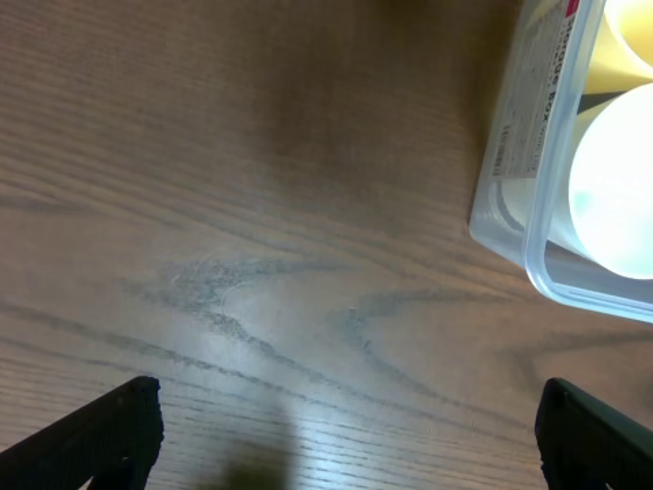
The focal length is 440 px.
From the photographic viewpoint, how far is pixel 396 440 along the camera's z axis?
0.904 feet

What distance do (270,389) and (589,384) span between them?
0.674 ft

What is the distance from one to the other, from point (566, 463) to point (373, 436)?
208mm

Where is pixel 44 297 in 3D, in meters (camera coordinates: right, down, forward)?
(-0.157, 0.029, 0.251)

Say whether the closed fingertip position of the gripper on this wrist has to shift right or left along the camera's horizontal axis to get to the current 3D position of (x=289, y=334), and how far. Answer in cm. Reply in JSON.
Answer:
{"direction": "left", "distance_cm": 2.5}

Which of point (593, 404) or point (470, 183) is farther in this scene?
point (470, 183)

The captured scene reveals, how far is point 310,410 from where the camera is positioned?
26.9 cm

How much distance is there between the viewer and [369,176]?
0.252m

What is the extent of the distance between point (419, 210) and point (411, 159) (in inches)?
1.15

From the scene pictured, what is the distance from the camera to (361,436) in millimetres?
274

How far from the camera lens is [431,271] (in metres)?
0.262

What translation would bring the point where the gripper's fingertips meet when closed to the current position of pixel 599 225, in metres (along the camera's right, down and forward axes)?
(0.106, -0.043, 0.078)

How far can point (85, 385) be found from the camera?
259 millimetres

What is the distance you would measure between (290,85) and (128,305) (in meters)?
0.153

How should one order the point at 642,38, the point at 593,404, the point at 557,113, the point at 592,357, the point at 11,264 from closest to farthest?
the point at 593,404 < the point at 557,113 < the point at 642,38 < the point at 11,264 < the point at 592,357

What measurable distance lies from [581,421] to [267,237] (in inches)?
7.77

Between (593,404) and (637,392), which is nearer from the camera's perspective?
(593,404)

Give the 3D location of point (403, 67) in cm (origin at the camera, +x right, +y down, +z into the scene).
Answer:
(4.3, -9.8, 24.5)

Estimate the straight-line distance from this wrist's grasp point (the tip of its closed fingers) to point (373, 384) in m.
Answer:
0.183

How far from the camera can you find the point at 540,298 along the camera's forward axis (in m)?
0.268

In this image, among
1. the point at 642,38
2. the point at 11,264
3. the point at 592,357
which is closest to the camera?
the point at 642,38

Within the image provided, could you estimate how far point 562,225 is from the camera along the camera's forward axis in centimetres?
17.1

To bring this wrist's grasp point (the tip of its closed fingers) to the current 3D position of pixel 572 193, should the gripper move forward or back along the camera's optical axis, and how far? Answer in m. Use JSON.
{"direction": "forward", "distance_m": 0.061}

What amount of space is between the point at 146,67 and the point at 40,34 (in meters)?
0.054

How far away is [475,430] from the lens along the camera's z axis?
0.912ft

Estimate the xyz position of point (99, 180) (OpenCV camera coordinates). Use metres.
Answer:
(-0.122, -0.035, 0.244)

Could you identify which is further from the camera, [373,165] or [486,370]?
[486,370]
